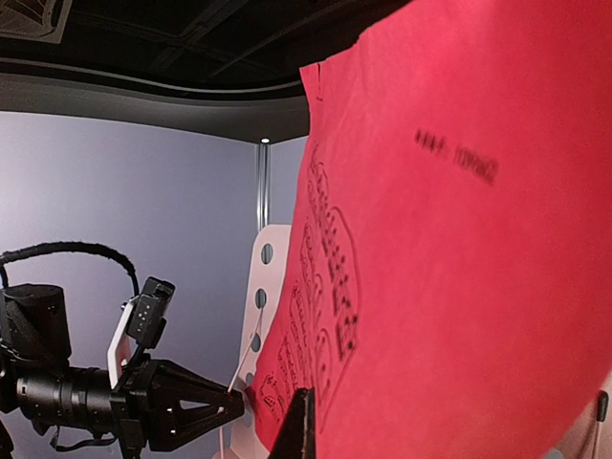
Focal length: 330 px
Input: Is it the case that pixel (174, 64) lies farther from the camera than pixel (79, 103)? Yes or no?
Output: yes
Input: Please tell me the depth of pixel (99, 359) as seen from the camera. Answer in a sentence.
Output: From the lens, pixel (99, 359) is about 57.8 centimeters away.
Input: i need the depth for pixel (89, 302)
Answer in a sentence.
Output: The z-distance from the camera to pixel (89, 302) is 57.2 centimeters.
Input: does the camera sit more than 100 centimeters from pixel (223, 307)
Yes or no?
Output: no
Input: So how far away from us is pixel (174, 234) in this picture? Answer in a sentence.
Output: The distance from the camera to pixel (174, 234) is 73.5 centimeters.
